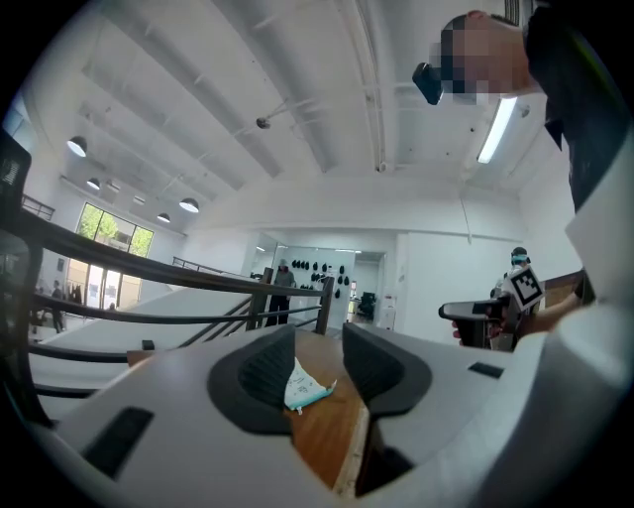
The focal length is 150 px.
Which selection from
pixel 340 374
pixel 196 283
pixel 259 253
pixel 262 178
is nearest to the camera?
pixel 340 374

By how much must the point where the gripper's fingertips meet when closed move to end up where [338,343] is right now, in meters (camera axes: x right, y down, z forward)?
(0.128, 0.539, 0.739)

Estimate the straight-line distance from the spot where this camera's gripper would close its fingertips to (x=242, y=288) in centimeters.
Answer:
85.7

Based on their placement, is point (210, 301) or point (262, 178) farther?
point (262, 178)

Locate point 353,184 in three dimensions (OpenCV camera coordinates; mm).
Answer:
(728, -1345, 2794)

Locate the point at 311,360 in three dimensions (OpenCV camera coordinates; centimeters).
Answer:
(-2.4, 49.7, 58.1)

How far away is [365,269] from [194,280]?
6.348m

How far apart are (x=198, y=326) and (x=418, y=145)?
454.5cm

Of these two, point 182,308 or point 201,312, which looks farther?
point 201,312

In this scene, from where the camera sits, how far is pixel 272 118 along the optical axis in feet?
6.940

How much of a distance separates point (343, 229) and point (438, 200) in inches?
70.26

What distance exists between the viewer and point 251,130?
2410mm

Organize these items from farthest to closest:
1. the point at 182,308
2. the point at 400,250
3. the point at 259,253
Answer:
the point at 259,253, the point at 400,250, the point at 182,308

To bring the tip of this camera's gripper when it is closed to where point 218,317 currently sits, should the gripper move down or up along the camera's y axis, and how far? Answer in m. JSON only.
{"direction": "down", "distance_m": 0.313}

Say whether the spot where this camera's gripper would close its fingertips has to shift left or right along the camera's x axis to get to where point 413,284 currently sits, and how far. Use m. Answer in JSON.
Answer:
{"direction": "right", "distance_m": 1.433}

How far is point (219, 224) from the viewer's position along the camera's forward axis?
407.8cm

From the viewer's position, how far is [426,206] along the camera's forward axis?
2.127 m

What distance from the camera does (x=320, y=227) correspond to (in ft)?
9.132

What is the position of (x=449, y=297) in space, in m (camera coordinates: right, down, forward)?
(1.951, 0.685, 1.708)

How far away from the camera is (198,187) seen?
3972 mm

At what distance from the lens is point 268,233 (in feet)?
14.650

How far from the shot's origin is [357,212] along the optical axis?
2567mm

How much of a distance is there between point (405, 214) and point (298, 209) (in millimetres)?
2069

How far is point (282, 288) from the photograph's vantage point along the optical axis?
4.006ft

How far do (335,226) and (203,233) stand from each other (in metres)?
4.810

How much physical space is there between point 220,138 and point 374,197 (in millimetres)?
3557

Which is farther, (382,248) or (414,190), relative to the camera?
(382,248)
